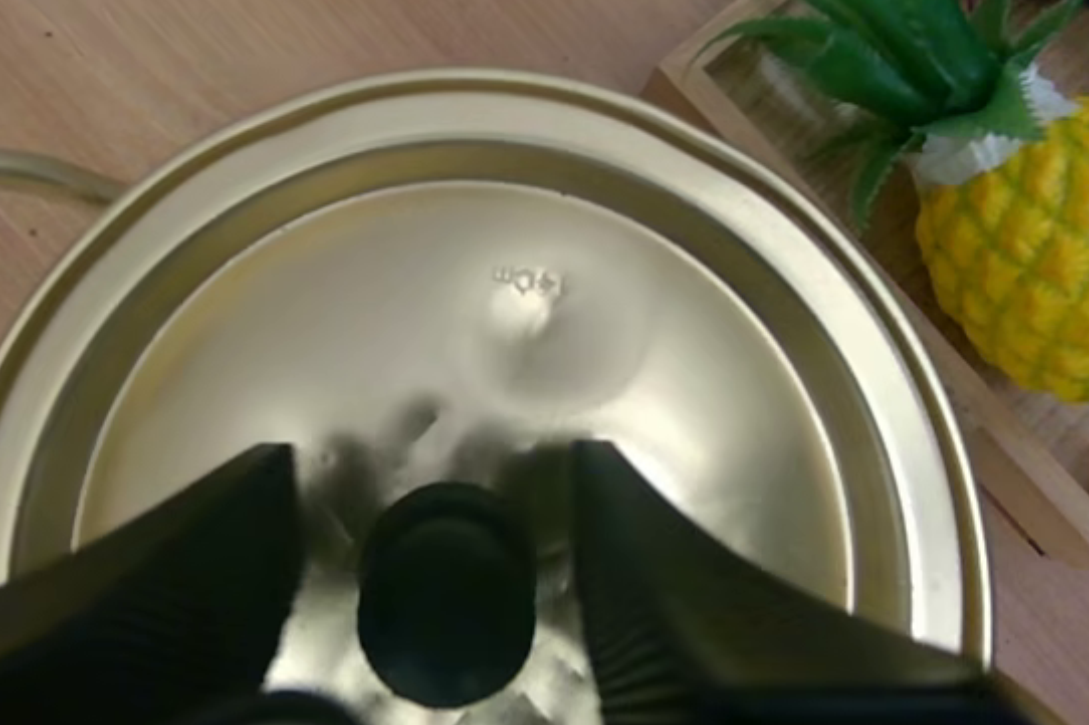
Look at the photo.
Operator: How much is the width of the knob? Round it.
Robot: Around 2 cm across.
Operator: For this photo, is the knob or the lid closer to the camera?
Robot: The knob is closer to the camera.
